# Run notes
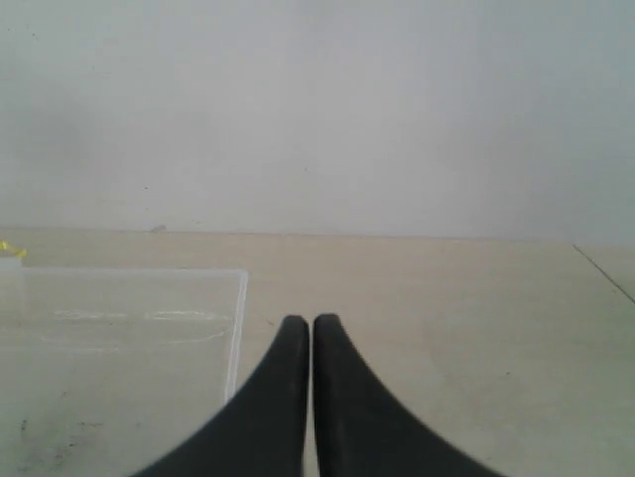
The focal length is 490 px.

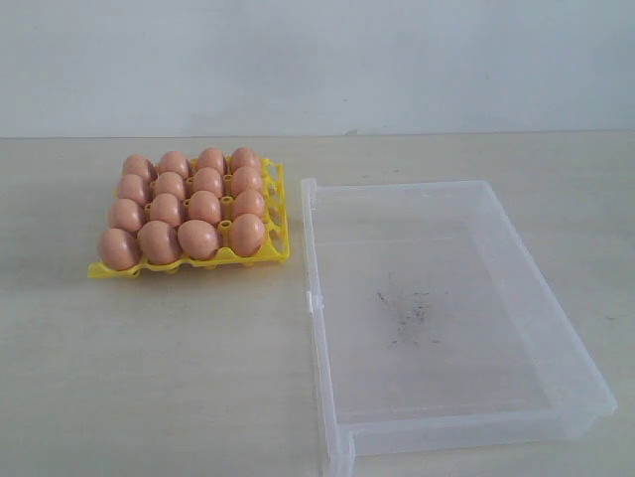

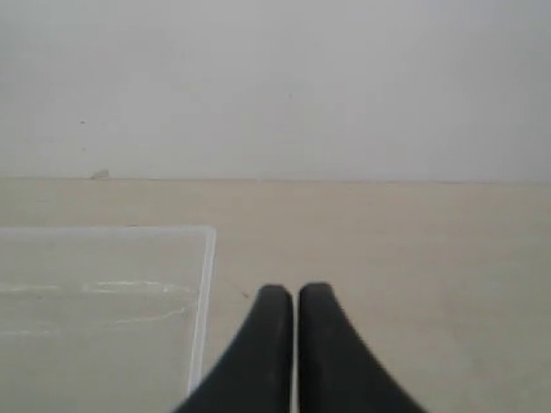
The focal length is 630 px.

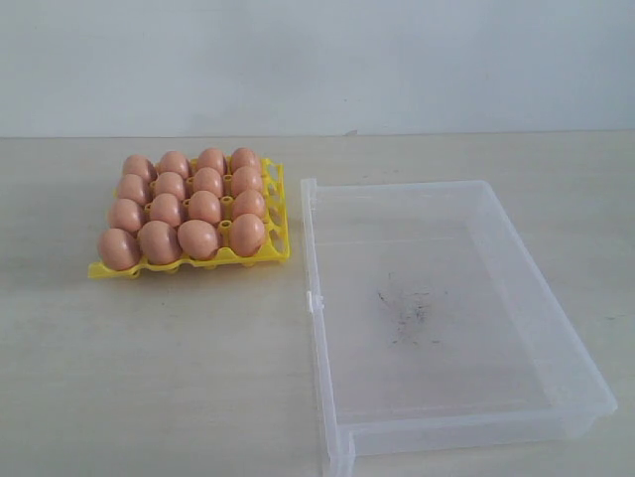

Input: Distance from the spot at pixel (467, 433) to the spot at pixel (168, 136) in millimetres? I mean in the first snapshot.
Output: 475mm
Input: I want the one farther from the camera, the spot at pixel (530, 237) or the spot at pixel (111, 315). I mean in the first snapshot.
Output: the spot at pixel (530, 237)
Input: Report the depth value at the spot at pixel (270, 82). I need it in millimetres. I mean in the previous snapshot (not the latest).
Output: 628mm
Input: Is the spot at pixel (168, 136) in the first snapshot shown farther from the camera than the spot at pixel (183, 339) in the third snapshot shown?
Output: yes
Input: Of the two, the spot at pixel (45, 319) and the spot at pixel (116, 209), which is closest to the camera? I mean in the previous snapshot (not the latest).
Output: the spot at pixel (45, 319)
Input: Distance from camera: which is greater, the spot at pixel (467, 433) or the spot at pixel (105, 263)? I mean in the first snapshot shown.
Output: the spot at pixel (105, 263)
